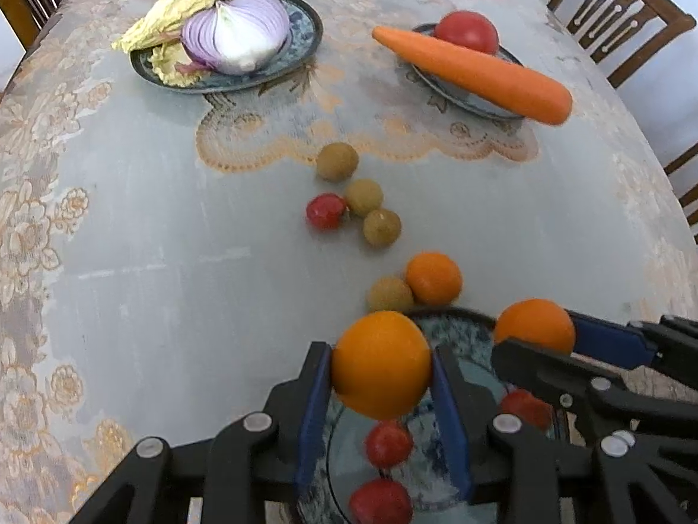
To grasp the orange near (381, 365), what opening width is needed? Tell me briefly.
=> 1.3 inches wide.
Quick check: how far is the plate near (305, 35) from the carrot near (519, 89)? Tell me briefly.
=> roughly 7.7 inches
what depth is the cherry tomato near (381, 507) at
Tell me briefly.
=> 5.7 inches from the camera.
